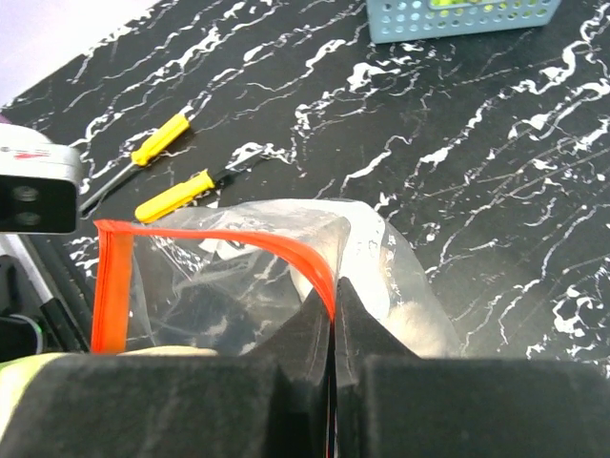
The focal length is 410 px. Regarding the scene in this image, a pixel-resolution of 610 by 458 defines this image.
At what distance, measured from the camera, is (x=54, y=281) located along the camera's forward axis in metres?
0.435

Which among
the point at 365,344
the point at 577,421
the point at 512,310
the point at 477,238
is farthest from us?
the point at 477,238

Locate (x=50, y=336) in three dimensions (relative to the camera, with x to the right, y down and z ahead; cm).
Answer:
(-23.5, 9.9, 39.8)

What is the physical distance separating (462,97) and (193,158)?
28.9 centimetres

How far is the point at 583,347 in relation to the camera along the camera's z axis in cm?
32.6

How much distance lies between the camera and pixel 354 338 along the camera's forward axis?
9.0 cm

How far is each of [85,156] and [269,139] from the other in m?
0.205

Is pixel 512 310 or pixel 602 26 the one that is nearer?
pixel 512 310

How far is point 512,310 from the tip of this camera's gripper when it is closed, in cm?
26.5

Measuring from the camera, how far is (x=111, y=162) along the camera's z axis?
46.1 cm

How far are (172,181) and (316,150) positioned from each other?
0.507 ft

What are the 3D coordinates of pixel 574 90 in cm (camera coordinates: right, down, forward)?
(27.6, -14.3, 40.1)

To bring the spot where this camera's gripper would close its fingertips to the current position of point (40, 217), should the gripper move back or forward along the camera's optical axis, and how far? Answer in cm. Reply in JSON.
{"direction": "forward", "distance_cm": 6.1}

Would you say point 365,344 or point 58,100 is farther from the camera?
point 58,100

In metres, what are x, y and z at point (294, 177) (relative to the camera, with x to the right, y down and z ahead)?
(-0.010, -0.051, 0.420)

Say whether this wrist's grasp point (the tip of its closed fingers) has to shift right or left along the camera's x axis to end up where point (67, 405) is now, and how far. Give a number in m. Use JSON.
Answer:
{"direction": "left", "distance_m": 0.029}

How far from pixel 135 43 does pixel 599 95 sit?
1.710 ft

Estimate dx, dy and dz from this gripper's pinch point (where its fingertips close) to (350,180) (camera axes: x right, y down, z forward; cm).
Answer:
(3.5, -6.8, 26.0)

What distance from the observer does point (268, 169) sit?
428mm

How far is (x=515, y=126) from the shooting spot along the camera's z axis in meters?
0.399

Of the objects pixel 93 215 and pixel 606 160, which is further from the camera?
pixel 93 215

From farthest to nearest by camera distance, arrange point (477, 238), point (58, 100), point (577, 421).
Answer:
point (58, 100)
point (477, 238)
point (577, 421)

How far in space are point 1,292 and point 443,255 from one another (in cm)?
43.2

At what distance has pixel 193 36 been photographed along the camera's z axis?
1.644ft

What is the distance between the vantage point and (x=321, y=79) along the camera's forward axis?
1.487ft

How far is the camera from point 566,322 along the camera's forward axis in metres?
0.334

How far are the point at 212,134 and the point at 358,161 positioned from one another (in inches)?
6.37
